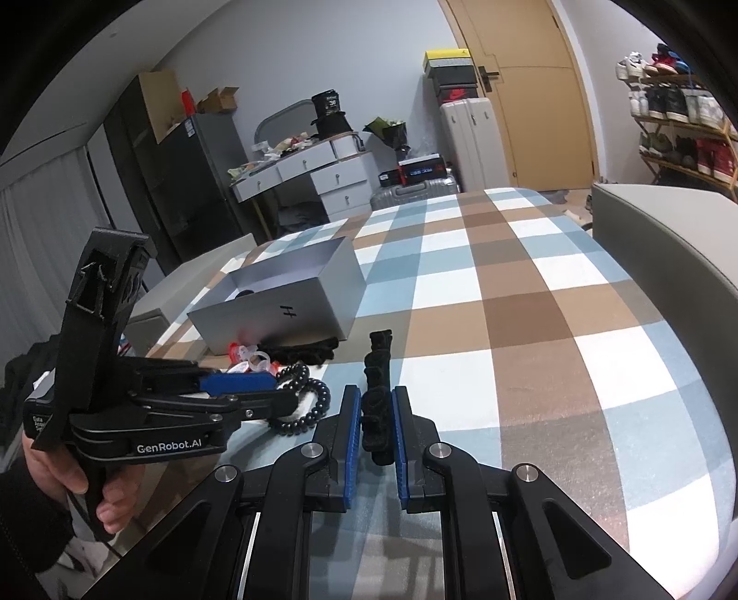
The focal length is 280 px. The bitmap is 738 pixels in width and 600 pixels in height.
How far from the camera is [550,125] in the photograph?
1.42m

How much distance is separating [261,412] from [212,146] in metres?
2.23

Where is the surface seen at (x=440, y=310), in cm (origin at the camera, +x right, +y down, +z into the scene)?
(5.5, -0.9, 24.0)

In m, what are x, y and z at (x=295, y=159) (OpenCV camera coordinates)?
(-0.499, -0.995, 1.509)

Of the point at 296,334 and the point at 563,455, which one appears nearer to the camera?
the point at 563,455

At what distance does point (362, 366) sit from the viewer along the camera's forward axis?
0.21m

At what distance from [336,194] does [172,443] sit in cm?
176.8

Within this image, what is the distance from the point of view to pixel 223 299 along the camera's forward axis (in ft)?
1.08

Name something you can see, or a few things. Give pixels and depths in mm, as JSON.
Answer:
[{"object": "black hair clip", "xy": [378, 387], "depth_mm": 120}]

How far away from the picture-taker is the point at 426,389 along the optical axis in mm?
176

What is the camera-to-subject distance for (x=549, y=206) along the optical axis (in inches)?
14.54

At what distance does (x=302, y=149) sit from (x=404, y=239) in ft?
4.98

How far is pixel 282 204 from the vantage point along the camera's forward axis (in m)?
2.13

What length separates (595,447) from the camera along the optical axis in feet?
0.34

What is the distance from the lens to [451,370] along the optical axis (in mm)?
183

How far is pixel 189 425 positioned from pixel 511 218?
434 millimetres

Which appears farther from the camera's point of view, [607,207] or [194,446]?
[607,207]

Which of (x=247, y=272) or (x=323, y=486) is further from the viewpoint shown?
(x=247, y=272)
